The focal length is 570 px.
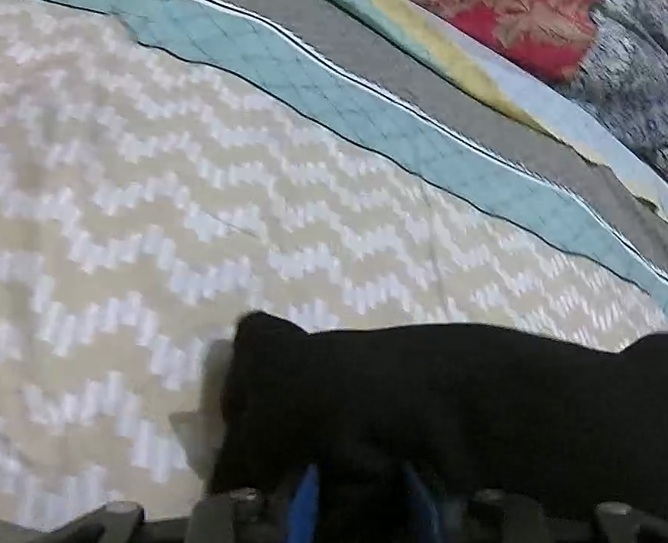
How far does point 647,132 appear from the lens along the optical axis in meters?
0.716

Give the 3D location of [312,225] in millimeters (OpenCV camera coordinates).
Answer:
(-10, -22, 278)

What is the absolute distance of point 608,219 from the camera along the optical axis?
0.490 metres

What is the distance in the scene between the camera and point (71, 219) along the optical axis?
0.199 meters

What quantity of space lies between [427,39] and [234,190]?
0.316 m

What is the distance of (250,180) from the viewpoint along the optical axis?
270 millimetres

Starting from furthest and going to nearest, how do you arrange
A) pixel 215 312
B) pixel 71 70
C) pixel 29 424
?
pixel 71 70 → pixel 215 312 → pixel 29 424

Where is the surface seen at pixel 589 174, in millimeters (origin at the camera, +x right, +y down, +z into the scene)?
(255, -103, 527)

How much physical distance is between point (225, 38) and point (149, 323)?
222 millimetres

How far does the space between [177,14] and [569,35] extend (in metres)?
0.481

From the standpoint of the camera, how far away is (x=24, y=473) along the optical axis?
0.134m

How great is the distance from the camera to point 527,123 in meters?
0.517

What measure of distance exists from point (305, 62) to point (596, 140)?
38.9 centimetres

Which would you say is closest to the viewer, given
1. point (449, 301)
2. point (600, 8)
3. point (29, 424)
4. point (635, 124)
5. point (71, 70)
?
point (29, 424)

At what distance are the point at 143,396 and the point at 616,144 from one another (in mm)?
652

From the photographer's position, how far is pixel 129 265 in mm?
203

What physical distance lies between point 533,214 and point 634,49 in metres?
0.438

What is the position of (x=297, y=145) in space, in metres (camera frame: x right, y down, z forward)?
(-0.021, -0.071, 0.311)

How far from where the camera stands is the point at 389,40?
0.473 meters

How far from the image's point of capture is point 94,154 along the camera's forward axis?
22.5 cm

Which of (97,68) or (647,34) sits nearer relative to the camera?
(97,68)

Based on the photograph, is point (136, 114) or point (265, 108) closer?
point (136, 114)

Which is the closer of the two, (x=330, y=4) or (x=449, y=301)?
(x=449, y=301)
